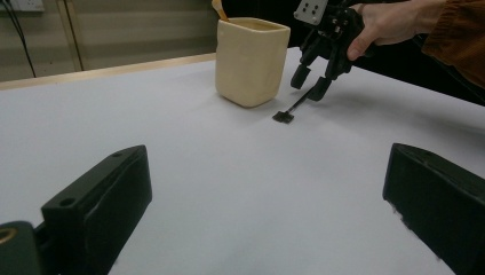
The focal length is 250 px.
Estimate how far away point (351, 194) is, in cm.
24.4
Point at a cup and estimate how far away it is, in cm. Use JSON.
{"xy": [253, 38], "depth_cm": 31.0}
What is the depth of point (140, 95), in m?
0.366
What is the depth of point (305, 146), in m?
0.305
